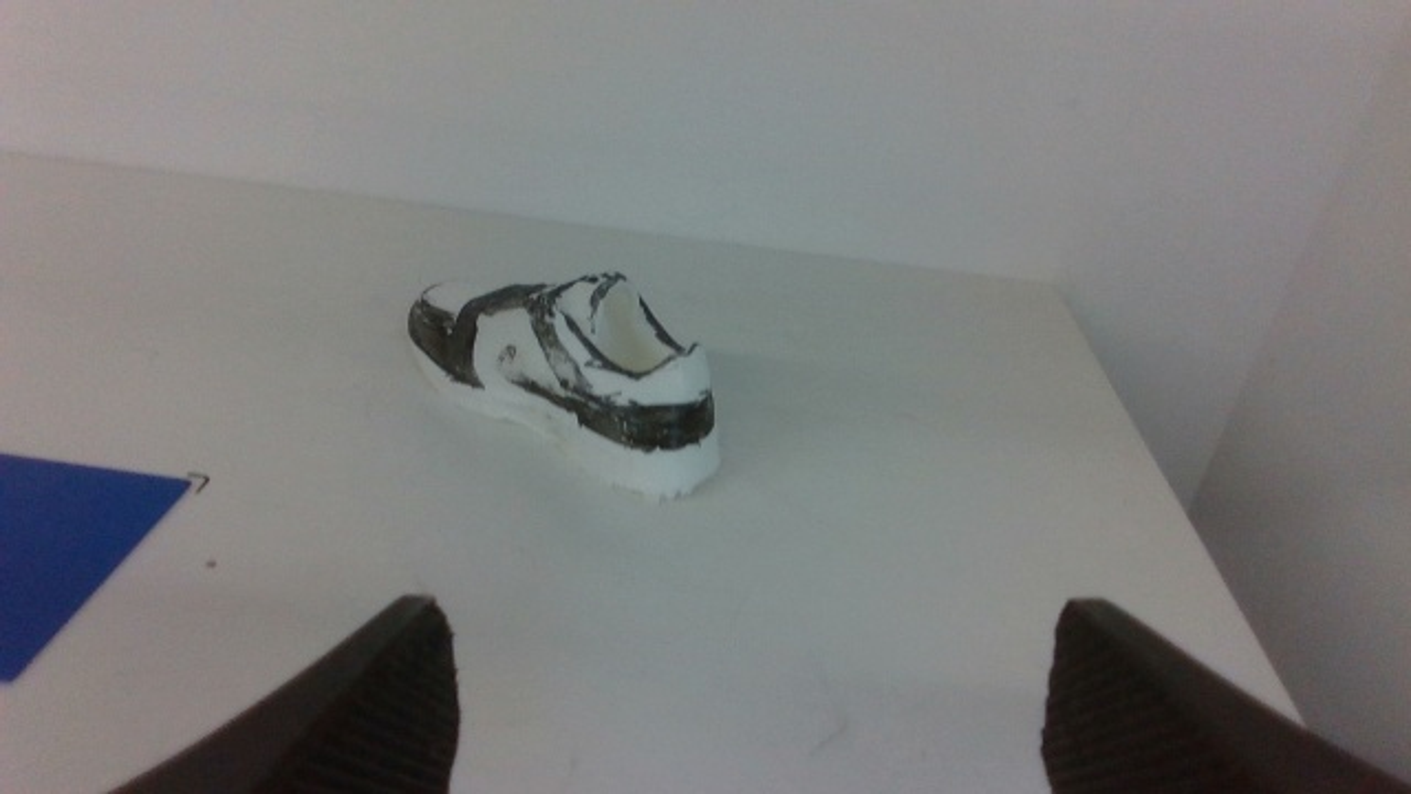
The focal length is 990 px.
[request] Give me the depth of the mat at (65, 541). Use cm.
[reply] about 34.5 centimetres
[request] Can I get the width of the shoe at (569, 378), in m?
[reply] about 0.078 metres
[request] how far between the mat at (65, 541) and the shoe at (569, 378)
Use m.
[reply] about 0.183 metres
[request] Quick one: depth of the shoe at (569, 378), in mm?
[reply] about 385 millimetres
